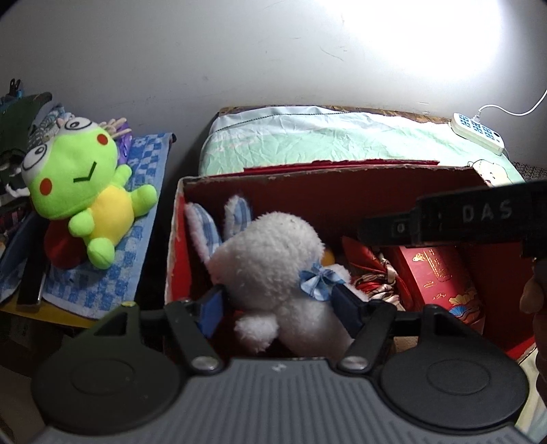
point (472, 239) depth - 7.7 centimeters
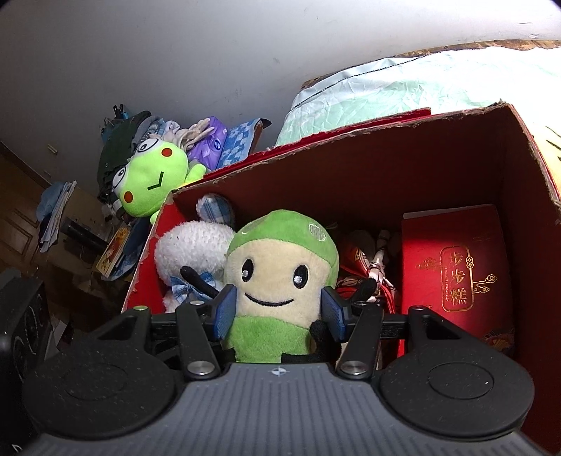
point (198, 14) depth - 42.1 centimeters
